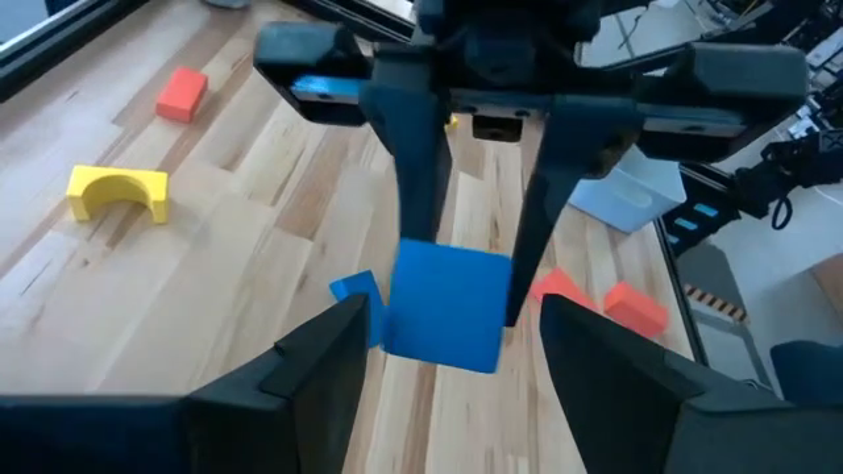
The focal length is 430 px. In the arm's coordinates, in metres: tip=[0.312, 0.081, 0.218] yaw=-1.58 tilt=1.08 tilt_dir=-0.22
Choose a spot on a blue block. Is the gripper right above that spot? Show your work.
Blue block: at (448, 303)
Spot straight below the gripper: (463, 315)
Offset right in the image ≈ -0.004 m
Offset up in the image ≈ 0.003 m
Image right, in the arm's axes = (cos(yaw), sin(yaw)) = (cos(-1.58), sin(-1.58)) = (-0.009, -1.000)
Image up, in the arm's axes = (-sin(yaw), cos(yaw)) = (1.000, -0.009)
Move = offset right * image right + offset up * image up = -0.004 * (-0.009, -1.000) + 0.003 * (1.000, -0.009) = (0.003, 0.004) m
New position = tip + move = (0.312, 0.081) + (0.003, 0.004) = (0.315, 0.085) m
Distance to move = sqrt(0.003^2 + 0.004^2) = 0.005 m
Lined up (within 0.02 m)? 0.005 < 0.02, so yes
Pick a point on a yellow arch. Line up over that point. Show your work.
Yellow arch: at (119, 194)
Spot straight below the gripper: (463, 315)
Offset right in the image ≈ -0.187 m
Offset up in the image ≈ 0.189 m
Image right, in the arm's axes = (cos(yaw), sin(yaw)) = (cos(-1.58), sin(-1.58)) = (-0.009, -1.000)
Image up, in the arm's axes = (-sin(yaw), cos(yaw)) = (1.000, -0.009)
Move = offset right * image right + offset up * image up = -0.187 * (-0.009, -1.000) + 0.189 * (1.000, -0.009) = (0.191, 0.185) m
New position = tip + move = (0.312, 0.081) + (0.191, 0.185) = (0.503, 0.266) m
Distance to move = sqrt(0.191^2 + 0.185^2) = 0.266 m
Lined up before the move (within 0.02 m)? 0.266 >= 0.02, so no
